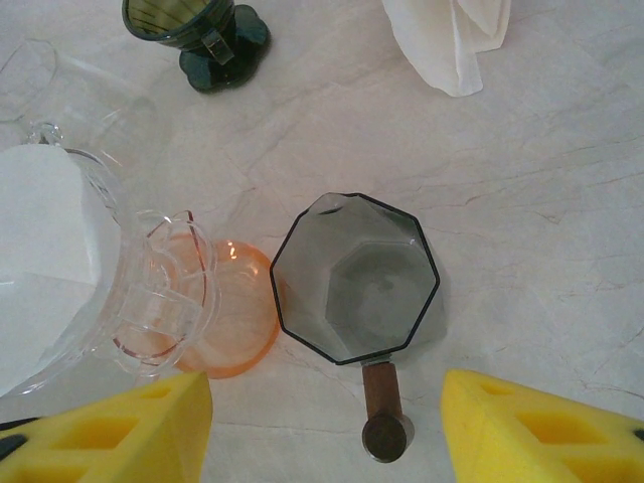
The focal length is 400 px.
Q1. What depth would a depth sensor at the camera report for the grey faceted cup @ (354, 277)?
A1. around 0.196 m

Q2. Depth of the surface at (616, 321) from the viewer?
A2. around 0.230 m

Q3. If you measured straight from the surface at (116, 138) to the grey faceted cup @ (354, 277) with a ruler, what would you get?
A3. around 0.342 m

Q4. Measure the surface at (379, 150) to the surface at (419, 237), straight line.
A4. around 0.139 m

